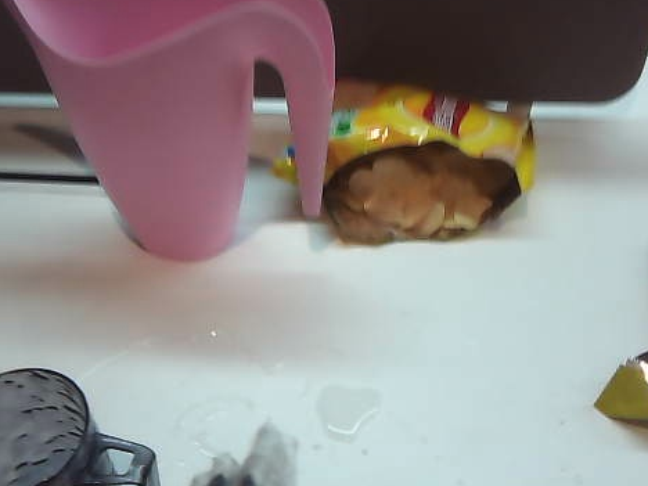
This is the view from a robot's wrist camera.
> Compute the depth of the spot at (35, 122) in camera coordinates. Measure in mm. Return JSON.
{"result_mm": 687}
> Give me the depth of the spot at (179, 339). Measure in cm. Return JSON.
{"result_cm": 45.1}
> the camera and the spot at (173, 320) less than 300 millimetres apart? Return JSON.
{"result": false}
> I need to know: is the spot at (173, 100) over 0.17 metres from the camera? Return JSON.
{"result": true}
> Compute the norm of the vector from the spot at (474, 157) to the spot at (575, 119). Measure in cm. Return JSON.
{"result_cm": 18.3}
